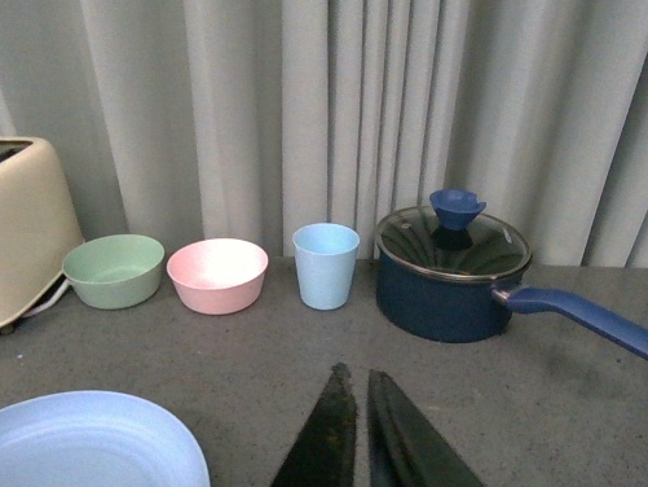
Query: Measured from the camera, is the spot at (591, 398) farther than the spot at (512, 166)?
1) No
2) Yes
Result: 1
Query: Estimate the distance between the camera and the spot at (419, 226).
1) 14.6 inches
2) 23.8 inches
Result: 2
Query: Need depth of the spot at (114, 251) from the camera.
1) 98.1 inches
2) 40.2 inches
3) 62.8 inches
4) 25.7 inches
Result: 4
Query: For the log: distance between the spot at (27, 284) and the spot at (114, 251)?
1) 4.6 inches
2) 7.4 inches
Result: 1
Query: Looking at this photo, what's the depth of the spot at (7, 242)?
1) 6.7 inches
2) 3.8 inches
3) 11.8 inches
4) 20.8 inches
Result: 4
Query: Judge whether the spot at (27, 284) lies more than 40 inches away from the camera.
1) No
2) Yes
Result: 1
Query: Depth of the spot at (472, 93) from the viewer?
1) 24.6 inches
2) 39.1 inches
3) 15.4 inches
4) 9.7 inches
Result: 1
